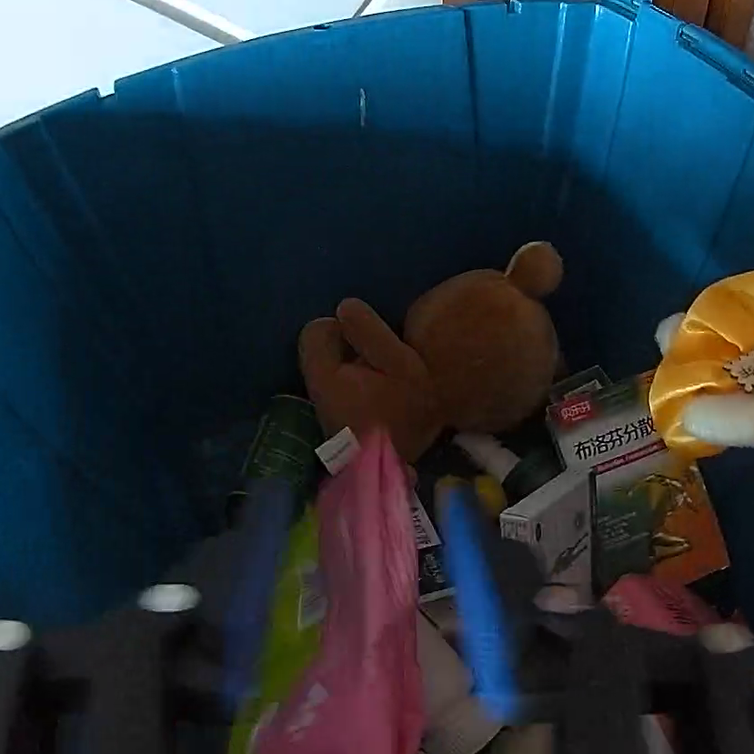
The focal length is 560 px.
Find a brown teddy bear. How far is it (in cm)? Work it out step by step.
Location: (476, 357)
Opposite edges: (312, 401), (553, 327)
Size in pixels = sqrt((553 - 312)^2 + (401 - 327)^2) = 252 px
Physical size: about 16.3 cm
Distance = focal length * physical size / size in pixels = 560 * 16.3 / 252 = 36.2 cm
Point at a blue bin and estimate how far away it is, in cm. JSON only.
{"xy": [116, 267], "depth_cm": 29.9}
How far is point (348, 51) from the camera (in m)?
0.26
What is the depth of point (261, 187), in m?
0.30
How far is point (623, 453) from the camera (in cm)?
32.2
